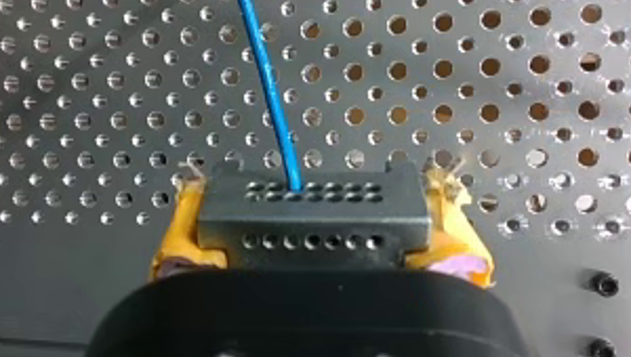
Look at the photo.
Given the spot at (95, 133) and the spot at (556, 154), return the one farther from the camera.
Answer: The spot at (95, 133), it's more distant.
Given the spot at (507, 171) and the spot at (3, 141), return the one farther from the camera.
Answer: The spot at (3, 141), it's more distant.
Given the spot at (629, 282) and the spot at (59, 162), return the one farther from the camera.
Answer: The spot at (59, 162), it's more distant.
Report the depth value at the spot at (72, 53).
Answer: Approximately 31.7 centimetres.
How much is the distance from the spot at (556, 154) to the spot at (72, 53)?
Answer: The distance is about 23.7 centimetres.
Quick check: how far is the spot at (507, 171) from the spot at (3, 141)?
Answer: 25.9 centimetres or so.
